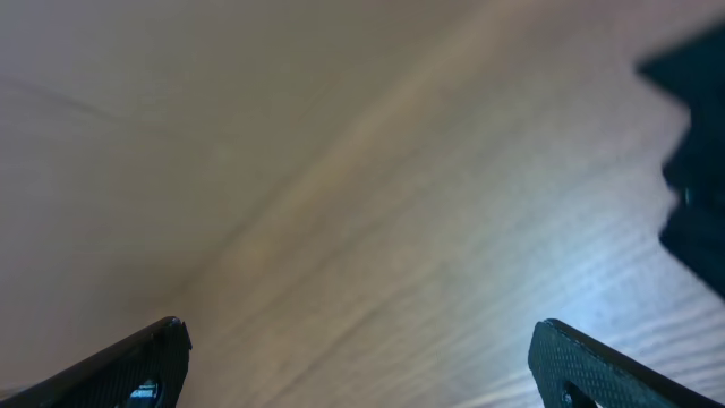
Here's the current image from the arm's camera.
What is the depth value of the spot at pixel column 485, row 109?
roughly 40.5 centimetres

What is the depth value of the spot at pixel column 271, row 103?
roughly 46.5 centimetres

What is the depth value of the spot at pixel column 79, row 320?
roughly 69.7 centimetres

What is the depth value of the spot at pixel column 143, row 95?
roughly 39.6 centimetres

What is the depth value of the spot at pixel column 651, row 382?
roughly 6.1 centimetres

What is the depth value of the spot at pixel column 180, row 316?
roughly 71.2 centimetres

